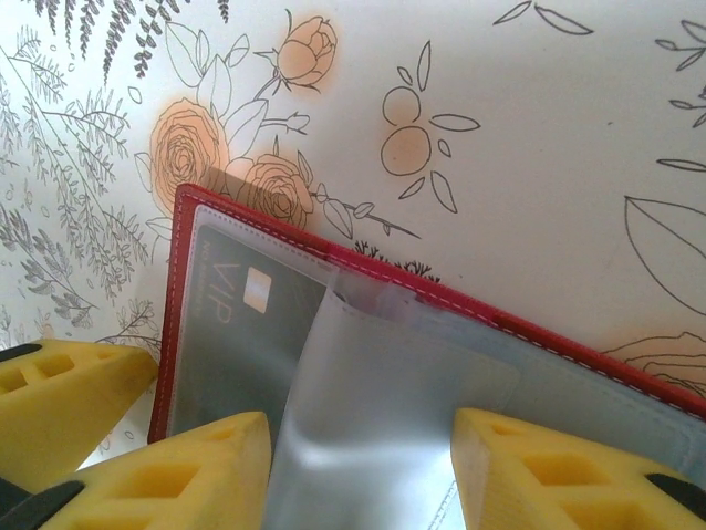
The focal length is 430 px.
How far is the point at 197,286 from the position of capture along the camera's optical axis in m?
0.14

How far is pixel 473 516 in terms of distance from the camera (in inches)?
3.16

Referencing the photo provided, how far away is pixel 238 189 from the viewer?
13.0 centimetres

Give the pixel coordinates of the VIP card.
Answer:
(237,321)

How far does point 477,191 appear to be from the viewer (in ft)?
0.30

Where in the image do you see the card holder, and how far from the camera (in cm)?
(169, 329), 14.9 cm

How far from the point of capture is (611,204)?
3.07 inches

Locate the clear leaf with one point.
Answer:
(375,387)

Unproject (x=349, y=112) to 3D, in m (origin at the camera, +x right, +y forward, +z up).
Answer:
(-0.001, 0.106, 0.037)

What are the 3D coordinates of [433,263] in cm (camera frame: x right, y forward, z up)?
(1.8, 9.9, 0.0)

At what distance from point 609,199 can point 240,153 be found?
0.10 m

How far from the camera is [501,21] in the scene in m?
0.08

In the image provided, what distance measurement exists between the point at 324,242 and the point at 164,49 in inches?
3.54

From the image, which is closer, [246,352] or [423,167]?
[423,167]

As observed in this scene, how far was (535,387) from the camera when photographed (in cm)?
8.7

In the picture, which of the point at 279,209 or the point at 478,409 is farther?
the point at 279,209

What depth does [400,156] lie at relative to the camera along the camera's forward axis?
0.328ft

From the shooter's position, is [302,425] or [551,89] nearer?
[551,89]

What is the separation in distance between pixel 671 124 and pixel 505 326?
46 millimetres

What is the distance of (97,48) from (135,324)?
0.11 metres
